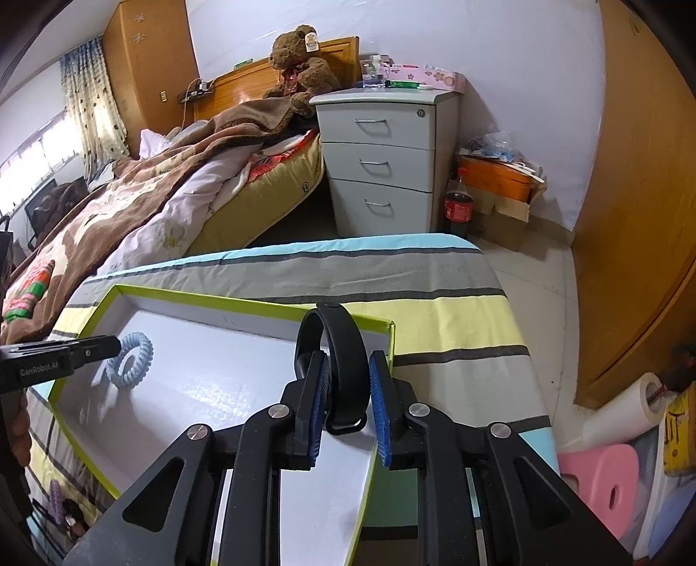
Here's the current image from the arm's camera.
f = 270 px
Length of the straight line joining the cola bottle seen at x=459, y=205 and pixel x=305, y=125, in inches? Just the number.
24.7
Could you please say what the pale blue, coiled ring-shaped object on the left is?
A spiral hair tie
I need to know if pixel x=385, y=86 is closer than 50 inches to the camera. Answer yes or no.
yes
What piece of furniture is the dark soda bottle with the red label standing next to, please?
The grey chest of drawers
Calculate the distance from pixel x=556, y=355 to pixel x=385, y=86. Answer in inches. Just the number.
41.4
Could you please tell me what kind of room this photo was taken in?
It appears to be a bedroom.
